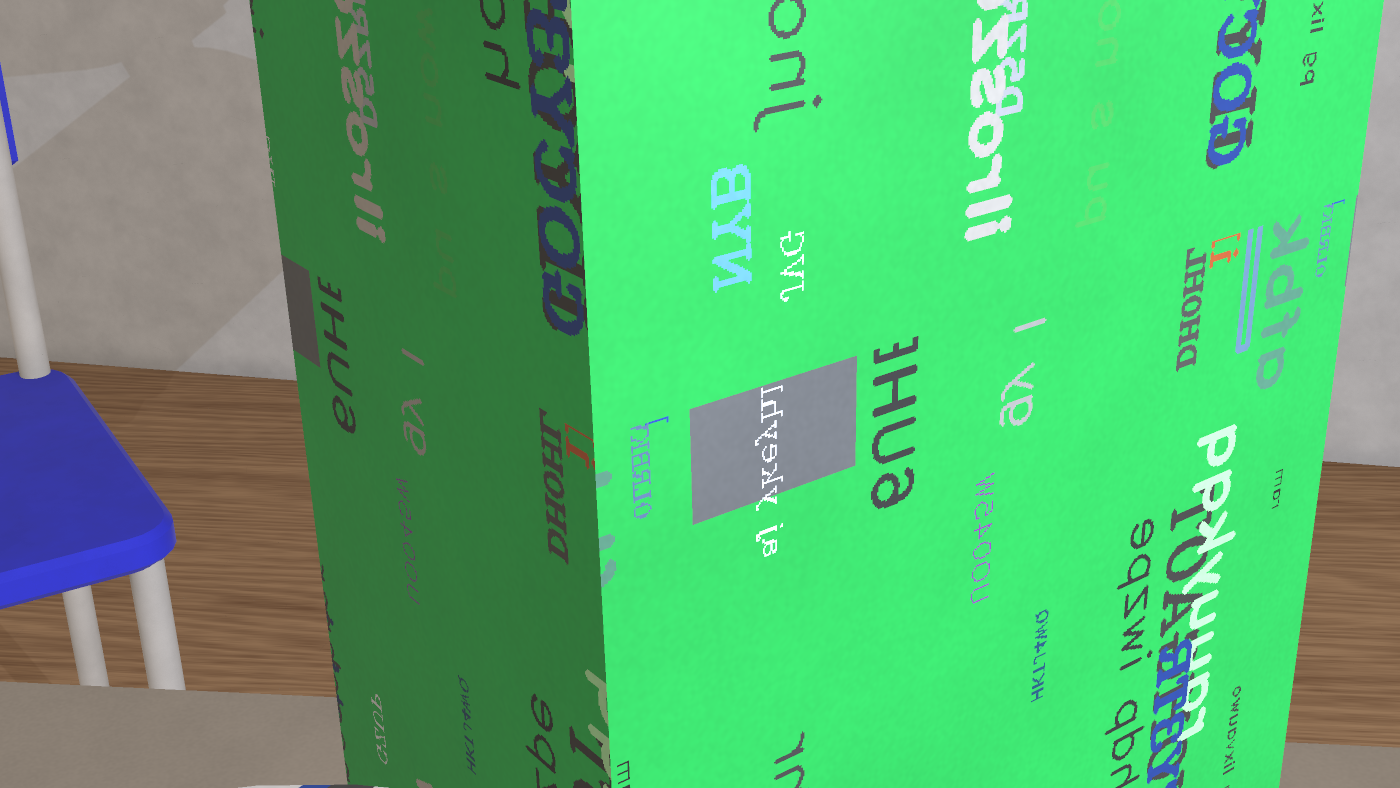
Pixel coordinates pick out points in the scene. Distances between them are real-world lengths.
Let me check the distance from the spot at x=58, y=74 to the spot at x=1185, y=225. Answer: My estimate is 2.77 m.
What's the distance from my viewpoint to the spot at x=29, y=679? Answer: About 2.01 m.
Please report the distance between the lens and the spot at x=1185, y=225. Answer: Somewhere near 0.18 m.
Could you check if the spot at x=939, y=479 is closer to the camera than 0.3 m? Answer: yes
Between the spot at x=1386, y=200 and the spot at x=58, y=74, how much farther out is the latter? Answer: Just about 0.40 m.
